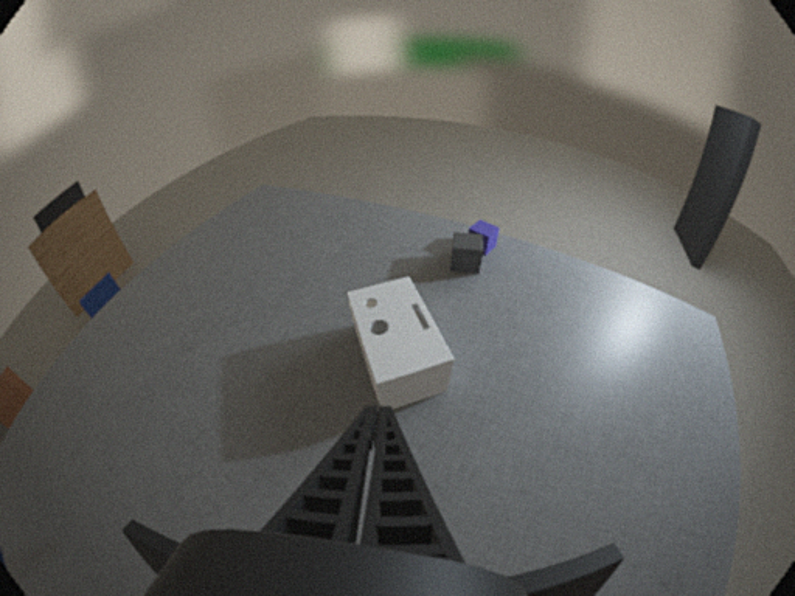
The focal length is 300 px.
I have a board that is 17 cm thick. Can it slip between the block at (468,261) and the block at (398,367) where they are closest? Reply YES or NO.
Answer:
NO.
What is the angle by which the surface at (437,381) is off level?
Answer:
90 deg.
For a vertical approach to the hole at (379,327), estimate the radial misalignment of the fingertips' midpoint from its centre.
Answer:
10 cm.
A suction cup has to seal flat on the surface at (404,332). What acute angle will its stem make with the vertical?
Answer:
0 deg.
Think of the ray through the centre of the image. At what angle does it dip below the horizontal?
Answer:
45 deg.
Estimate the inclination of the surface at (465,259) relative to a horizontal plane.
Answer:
90 deg.
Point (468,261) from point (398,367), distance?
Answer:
19 cm.
